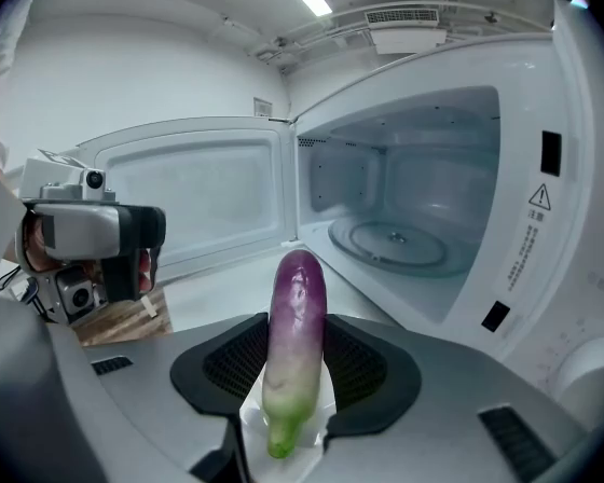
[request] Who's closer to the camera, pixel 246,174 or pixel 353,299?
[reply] Pixel 353,299.
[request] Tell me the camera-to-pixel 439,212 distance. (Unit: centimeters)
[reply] Roughly 30.4 centimeters.
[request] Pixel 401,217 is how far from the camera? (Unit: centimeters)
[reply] Roughly 38.2 centimeters.
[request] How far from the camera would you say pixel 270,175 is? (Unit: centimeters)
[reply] Roughly 27.8 centimeters.
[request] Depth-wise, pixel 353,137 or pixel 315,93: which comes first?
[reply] Pixel 353,137.
